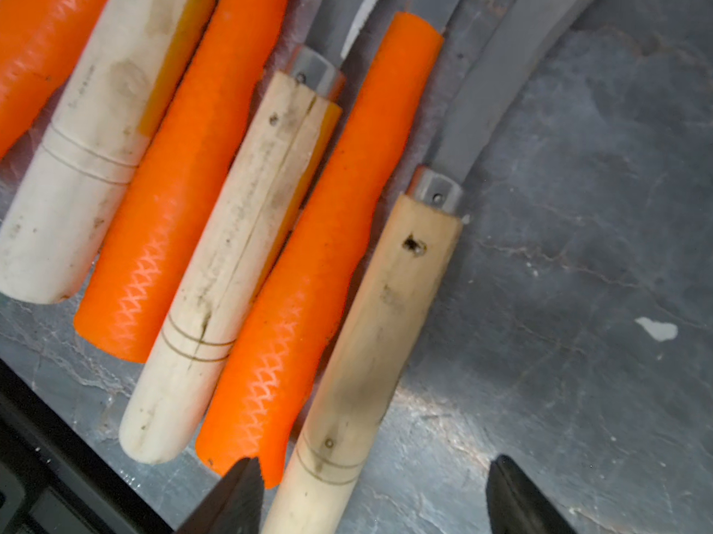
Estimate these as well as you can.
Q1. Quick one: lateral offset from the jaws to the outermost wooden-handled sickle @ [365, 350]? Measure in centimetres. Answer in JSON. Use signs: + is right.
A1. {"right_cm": -0.4}

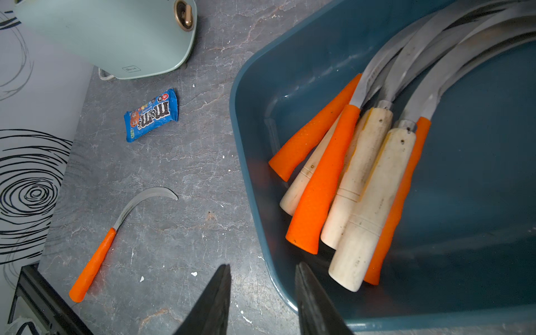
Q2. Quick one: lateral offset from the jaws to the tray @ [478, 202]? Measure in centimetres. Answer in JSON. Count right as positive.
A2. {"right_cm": 19.0}

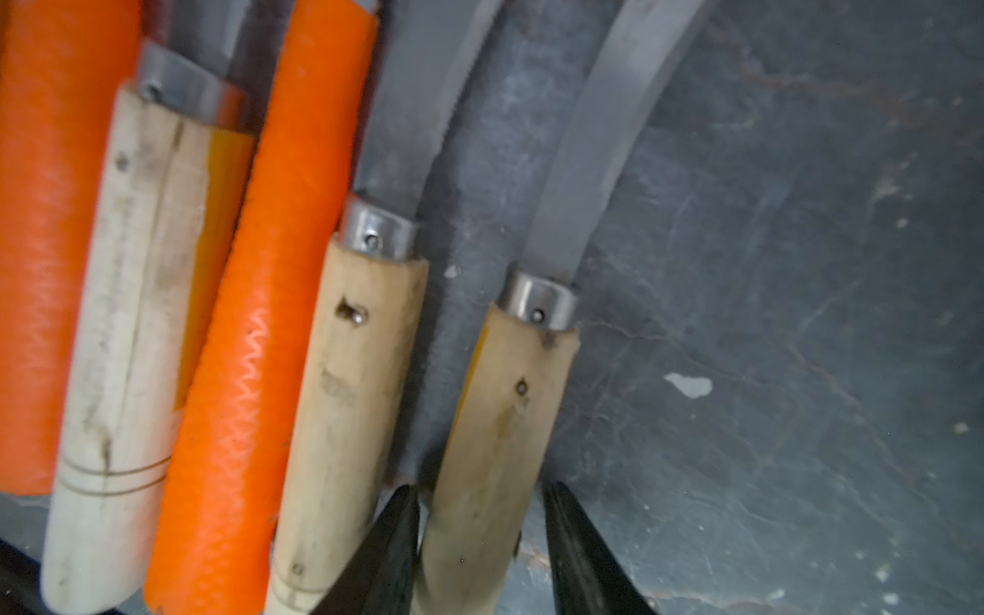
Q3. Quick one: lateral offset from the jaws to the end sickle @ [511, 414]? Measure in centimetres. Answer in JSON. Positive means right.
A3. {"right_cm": 0.5}

